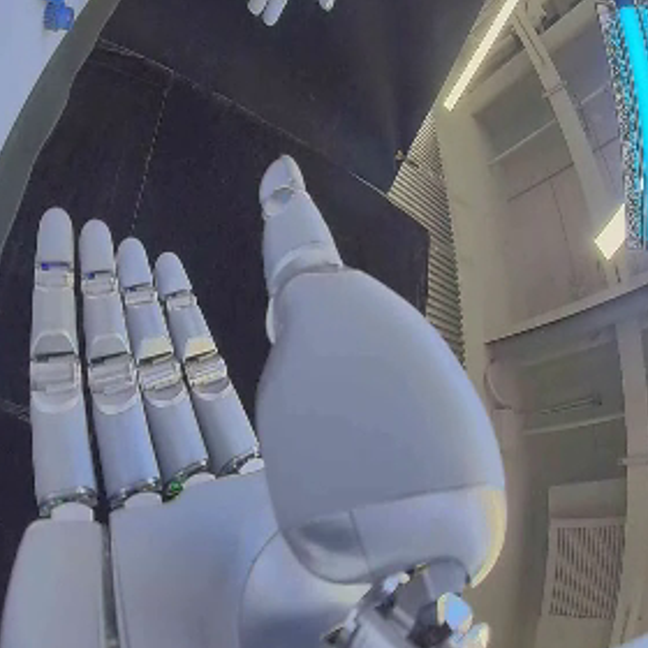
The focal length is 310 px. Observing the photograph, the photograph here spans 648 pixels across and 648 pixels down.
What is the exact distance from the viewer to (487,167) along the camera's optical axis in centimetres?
246.0

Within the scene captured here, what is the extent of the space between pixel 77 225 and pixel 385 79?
1.028 meters

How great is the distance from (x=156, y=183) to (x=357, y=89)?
726 mm

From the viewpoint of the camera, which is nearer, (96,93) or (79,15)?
(79,15)

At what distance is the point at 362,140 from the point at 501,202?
1947mm

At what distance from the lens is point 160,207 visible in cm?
70.9

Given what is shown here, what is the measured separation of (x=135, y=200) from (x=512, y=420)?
2243 millimetres

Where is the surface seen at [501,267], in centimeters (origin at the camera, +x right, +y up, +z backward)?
(137.7, 31.7, -221.9)

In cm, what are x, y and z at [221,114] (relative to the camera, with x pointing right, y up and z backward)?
(-31.1, 52.4, -84.3)

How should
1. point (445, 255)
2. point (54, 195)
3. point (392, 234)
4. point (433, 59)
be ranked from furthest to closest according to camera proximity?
point (445, 255)
point (392, 234)
point (433, 59)
point (54, 195)

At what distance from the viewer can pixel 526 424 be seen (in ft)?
6.116

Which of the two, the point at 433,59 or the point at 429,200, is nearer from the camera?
the point at 433,59

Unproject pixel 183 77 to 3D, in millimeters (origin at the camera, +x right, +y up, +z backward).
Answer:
(-419, 614, -774)

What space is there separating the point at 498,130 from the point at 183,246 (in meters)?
2.886

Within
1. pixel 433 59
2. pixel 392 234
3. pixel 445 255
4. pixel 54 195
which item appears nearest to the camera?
pixel 54 195

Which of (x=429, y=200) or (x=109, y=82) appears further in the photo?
(x=429, y=200)

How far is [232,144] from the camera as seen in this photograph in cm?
85.9

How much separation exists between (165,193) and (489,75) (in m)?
2.987

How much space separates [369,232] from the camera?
1175mm

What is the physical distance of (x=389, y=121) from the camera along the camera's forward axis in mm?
1110

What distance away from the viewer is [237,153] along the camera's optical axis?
0.867 meters

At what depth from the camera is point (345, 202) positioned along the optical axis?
1.120 metres

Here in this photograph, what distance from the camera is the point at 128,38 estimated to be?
61.1cm
